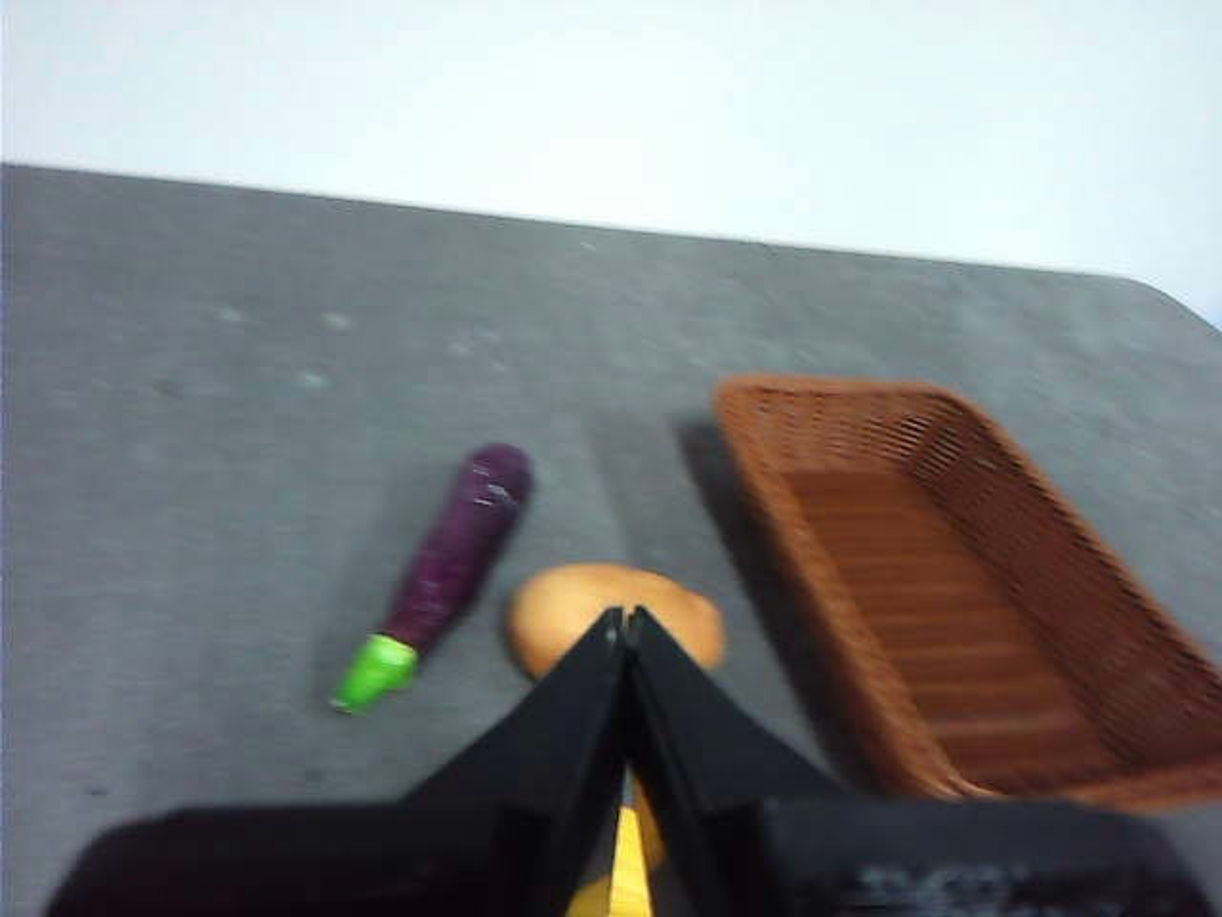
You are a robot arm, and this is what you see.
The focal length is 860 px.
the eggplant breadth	3.3 cm.
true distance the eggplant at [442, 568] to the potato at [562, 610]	6.2 cm.
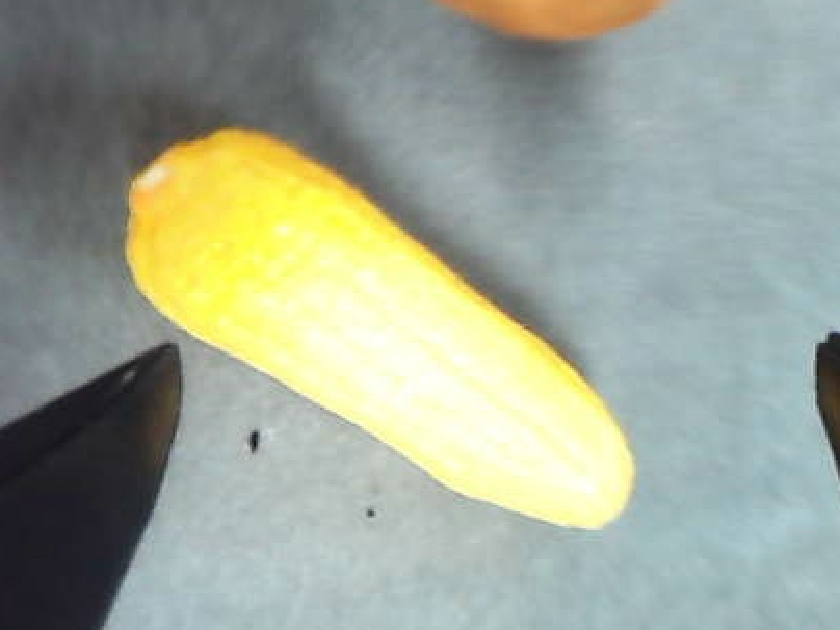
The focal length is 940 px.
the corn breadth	3.8 cm.
